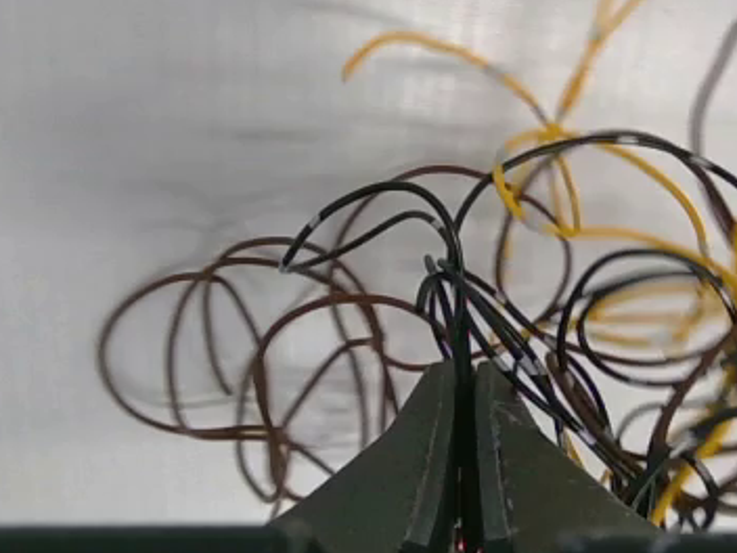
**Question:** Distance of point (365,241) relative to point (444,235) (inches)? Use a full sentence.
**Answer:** The direct distance between point (444,235) and point (365,241) works out to 0.8 in.

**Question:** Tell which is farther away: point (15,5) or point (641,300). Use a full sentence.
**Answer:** For point (15,5) versus point (641,300), the deeper object is point (641,300).

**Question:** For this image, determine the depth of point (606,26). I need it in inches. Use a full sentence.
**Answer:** The camera sees point (606,26) at a depth of 7.9 in.

